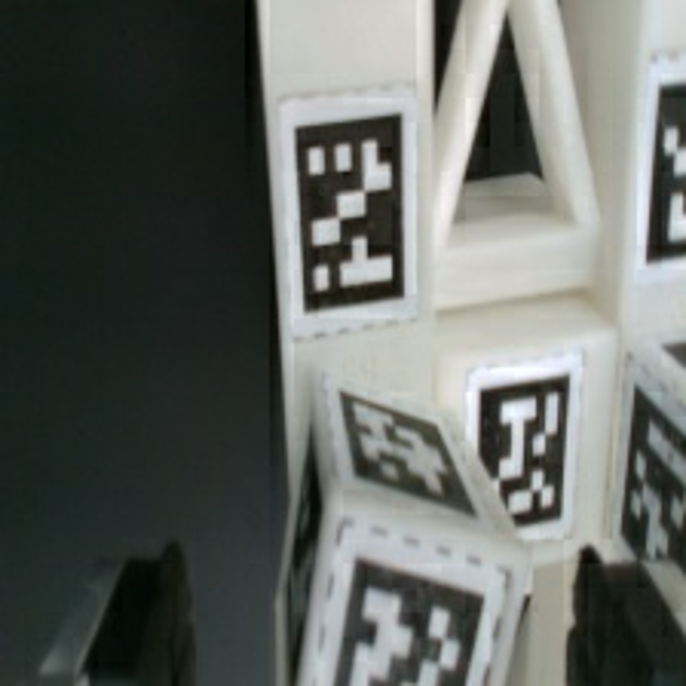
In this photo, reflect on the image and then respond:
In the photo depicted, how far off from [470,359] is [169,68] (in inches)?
5.01

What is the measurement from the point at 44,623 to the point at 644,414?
22.3cm

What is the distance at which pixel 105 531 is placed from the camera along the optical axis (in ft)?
0.65

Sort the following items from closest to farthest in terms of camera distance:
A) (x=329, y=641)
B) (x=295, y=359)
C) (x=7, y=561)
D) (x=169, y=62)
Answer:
1. (x=329, y=641)
2. (x=295, y=359)
3. (x=169, y=62)
4. (x=7, y=561)

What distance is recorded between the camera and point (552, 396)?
0.336ft

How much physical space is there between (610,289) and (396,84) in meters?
0.05

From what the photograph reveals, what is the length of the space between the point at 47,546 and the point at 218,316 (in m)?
0.09

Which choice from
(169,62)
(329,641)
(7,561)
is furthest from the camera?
(7,561)

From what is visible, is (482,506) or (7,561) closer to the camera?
(482,506)

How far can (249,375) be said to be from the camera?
196 mm

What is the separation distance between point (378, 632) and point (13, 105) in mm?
169

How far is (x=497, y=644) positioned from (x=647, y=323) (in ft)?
0.18

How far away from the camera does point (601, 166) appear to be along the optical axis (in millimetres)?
101

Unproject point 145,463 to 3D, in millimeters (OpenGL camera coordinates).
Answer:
(-82, -29, -197)

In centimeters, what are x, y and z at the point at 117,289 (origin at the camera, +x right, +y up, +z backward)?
(-8.6, 1.0, -18.3)

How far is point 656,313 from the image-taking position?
0.10 m

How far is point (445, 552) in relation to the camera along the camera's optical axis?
70 mm

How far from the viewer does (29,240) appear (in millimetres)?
175

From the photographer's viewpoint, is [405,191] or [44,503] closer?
[405,191]

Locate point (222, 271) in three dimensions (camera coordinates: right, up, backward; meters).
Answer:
(-0.049, 0.014, -0.187)

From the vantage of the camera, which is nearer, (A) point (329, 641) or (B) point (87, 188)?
(A) point (329, 641)

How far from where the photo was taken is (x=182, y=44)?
6.72 inches

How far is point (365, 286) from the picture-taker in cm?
9.1
